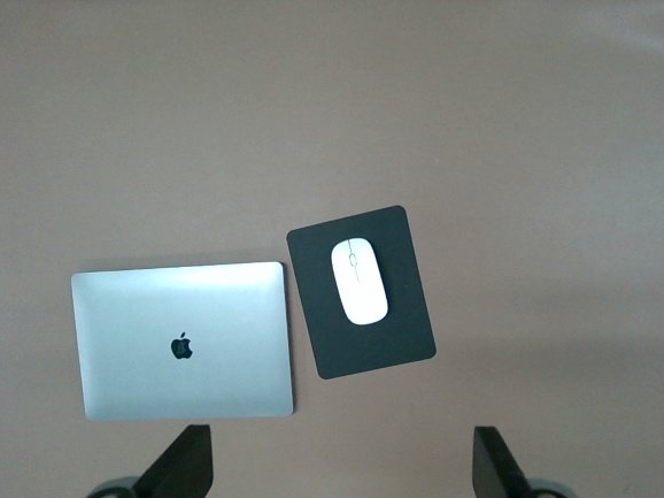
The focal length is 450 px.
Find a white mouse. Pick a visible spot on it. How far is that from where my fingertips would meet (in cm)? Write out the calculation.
Where the fingertips would meet: pixel (342, 449), depth ≈ 16.4 cm
White mouse: pixel (357, 275), depth ≈ 58.2 cm
Ahead = object depth − fingertip depth = 58.2 − 16.4 = 41.8 cm
Right of the fingertips ≈ -0.6 cm
Down from the fingertips ≈ -6.9 cm
Straight-line distance = √(ahead² + right² + down²) = √(41.8² + (-0.6)² + (-6.9)²) = 42.4 cm
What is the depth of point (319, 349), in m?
0.612
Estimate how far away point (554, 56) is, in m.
0.565
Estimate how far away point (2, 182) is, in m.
0.629
